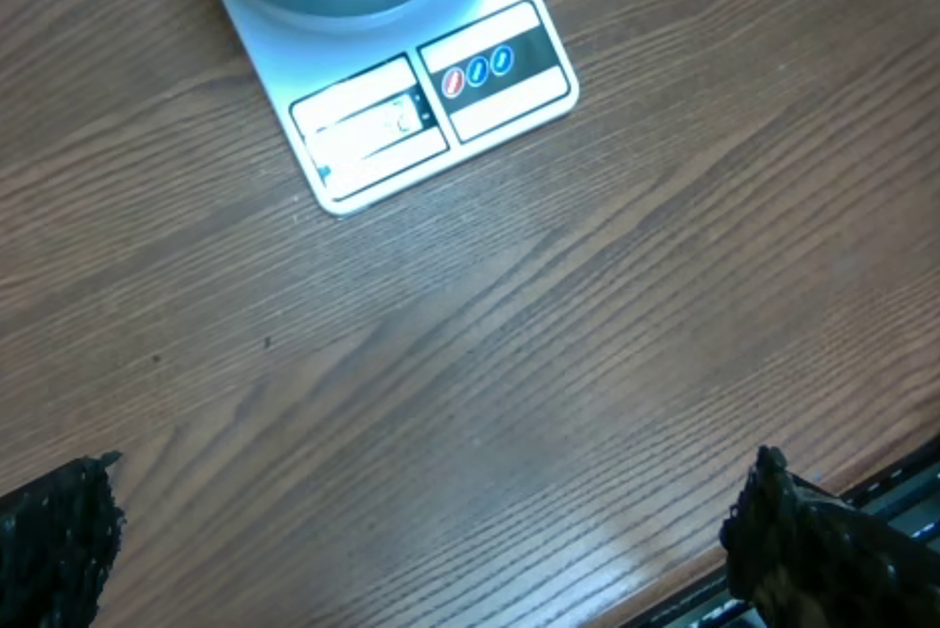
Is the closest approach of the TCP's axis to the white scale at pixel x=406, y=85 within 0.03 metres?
yes
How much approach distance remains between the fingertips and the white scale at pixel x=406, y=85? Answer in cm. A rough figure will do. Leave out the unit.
28
